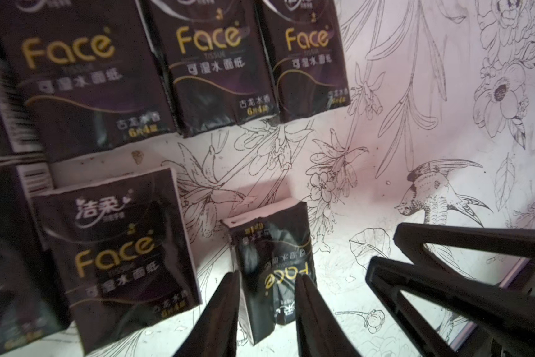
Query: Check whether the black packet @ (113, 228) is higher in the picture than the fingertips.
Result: Yes.
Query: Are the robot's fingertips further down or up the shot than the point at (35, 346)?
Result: The robot's fingertips are further up in the shot.
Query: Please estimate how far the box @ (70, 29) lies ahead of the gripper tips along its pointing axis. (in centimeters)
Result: I'd say 2.1 centimeters.
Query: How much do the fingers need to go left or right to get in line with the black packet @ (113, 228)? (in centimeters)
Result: 6.0 centimeters left, more or less.
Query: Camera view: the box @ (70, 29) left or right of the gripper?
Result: Left, no doubt.
